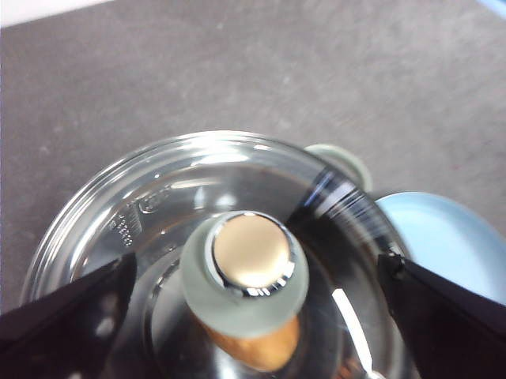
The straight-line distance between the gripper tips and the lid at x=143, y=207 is 0.159 m.
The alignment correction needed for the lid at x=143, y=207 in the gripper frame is 0.085 m left and 0.034 m down.
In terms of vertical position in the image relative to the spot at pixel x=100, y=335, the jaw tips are further up.
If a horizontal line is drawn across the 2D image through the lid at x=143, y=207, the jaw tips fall below it.
